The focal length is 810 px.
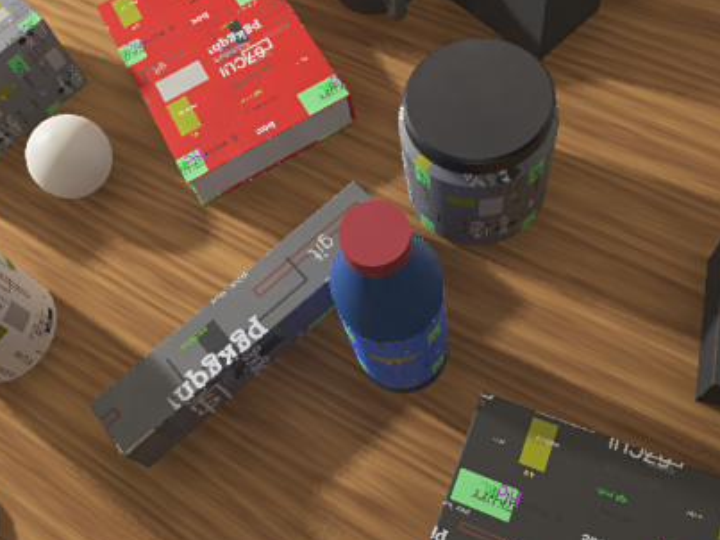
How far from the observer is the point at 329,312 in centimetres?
50.5

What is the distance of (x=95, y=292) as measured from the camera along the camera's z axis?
20.84 inches

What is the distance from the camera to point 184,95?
1.772 ft

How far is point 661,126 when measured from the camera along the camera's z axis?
0.526 meters

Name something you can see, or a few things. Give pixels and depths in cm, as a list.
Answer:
- book (226, 67): 54.5 cm

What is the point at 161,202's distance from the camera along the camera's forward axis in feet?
1.803

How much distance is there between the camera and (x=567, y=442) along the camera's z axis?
38.1cm

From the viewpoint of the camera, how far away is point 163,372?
459 millimetres
